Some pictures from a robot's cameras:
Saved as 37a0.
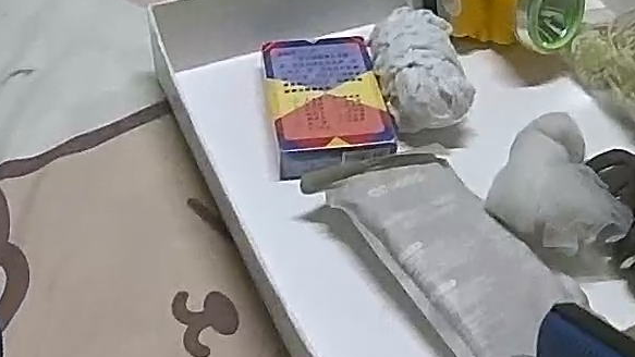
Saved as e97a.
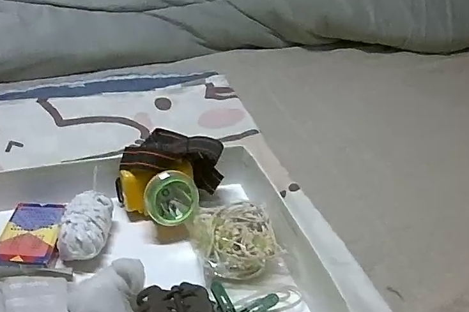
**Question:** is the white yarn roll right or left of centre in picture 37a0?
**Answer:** right

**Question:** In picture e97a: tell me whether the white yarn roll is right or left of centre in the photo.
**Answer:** left

